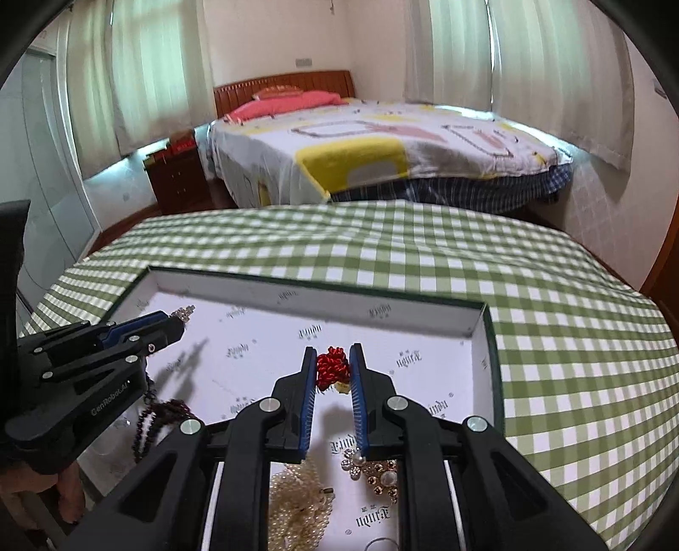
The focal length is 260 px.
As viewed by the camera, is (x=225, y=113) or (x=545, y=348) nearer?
(x=545, y=348)

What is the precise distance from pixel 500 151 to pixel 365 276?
777mm

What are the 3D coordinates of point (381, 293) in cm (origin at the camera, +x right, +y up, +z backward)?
(3.4, -0.2, -17.7)

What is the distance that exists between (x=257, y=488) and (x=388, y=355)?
0.460 feet

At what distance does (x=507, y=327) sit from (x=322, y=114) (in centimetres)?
115.5

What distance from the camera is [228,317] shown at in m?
0.213

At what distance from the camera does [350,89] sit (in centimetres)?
204.2

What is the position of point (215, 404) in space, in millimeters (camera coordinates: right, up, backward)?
(-80, -78, -154)

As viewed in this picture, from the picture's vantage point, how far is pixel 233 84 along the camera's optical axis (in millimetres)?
1571

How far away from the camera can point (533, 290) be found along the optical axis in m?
0.199

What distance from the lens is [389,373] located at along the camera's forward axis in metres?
0.163

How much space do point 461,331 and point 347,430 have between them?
4.25 inches

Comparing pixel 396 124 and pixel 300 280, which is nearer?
pixel 300 280

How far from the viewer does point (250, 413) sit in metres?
0.071

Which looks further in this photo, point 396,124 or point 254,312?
point 396,124

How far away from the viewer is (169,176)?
1.548 m

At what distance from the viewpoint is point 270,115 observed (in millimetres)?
1474

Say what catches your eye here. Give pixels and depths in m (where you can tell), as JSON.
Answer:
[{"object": "pearl strand", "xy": [301, 500]}, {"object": "gold-and-pearl brooch", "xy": [380, 477], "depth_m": 0.108}, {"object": "red knotted ornament", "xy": [332, 367], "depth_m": 0.116}]
